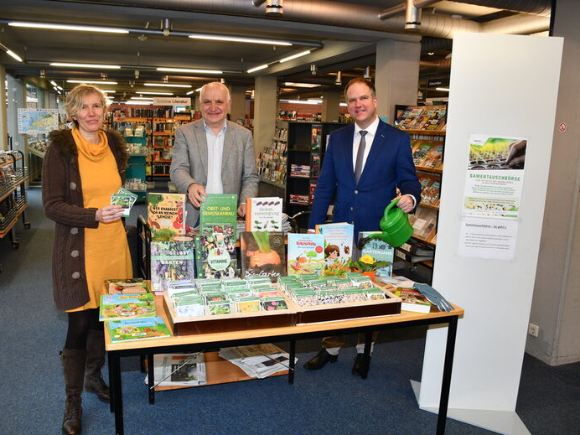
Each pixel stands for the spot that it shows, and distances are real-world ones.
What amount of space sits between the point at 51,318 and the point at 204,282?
2849mm

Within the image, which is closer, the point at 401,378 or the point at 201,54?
the point at 401,378

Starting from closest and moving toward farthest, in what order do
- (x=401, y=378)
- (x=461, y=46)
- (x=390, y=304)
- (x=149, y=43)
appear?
(x=390, y=304) → (x=461, y=46) → (x=401, y=378) → (x=149, y=43)

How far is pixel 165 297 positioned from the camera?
209 cm

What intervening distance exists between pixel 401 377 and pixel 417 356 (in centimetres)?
45

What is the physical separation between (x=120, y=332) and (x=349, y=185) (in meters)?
1.86

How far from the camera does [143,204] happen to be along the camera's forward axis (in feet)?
36.8

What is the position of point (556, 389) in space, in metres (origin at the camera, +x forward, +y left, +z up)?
(3.48, -1.93, -1.24)

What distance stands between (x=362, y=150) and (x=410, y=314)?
4.31ft

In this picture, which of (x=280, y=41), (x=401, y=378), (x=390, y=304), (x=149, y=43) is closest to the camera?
(x=390, y=304)

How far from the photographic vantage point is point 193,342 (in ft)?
6.04

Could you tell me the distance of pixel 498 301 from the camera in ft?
9.59

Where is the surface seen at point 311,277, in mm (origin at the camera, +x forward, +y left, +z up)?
(2347, -105, -299)

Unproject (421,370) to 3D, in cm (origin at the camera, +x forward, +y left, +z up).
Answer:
(369, -101, -118)

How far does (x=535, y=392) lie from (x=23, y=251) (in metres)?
6.44

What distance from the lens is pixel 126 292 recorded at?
226 centimetres

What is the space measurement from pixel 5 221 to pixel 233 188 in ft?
15.2

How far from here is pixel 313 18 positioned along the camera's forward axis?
6111 millimetres

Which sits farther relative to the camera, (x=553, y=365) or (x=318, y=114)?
(x=318, y=114)

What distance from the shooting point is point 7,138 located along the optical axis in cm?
1133

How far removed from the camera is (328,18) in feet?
20.2

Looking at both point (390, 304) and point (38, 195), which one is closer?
point (390, 304)

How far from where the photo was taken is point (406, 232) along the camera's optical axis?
2573 millimetres
